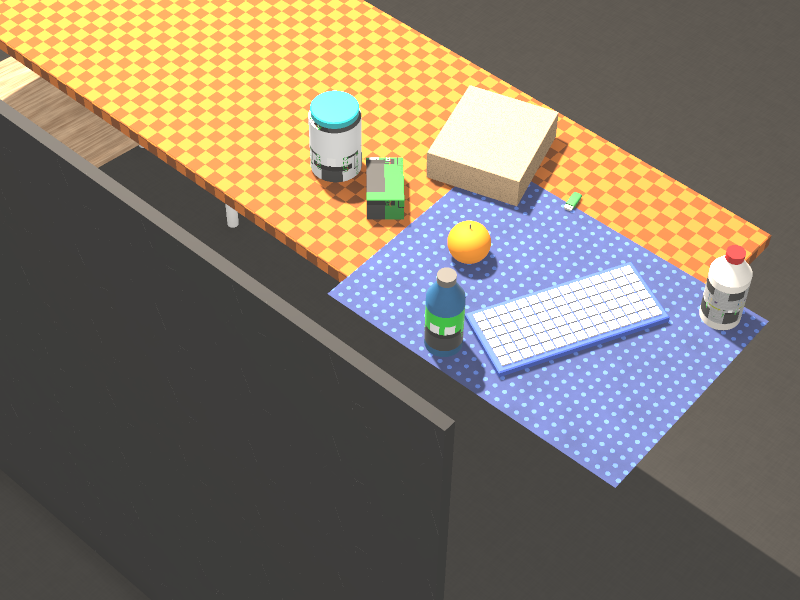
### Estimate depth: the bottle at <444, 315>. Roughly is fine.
Looking through the camera, the bottle at <444, 315> is about 2.4 meters away.

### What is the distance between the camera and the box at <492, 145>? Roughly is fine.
The box at <492, 145> appears at a camera distance of 2.7 meters.

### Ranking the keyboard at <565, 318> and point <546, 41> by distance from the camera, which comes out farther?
Seen from the camera, of the keyboard at <565, 318> and point <546, 41> the further one is point <546, 41>.

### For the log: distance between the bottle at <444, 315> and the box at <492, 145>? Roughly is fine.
Straight-line distance, the bottle at <444, 315> to the box at <492, 145>: 0.4 meters.

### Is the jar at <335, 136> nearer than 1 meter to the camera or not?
no

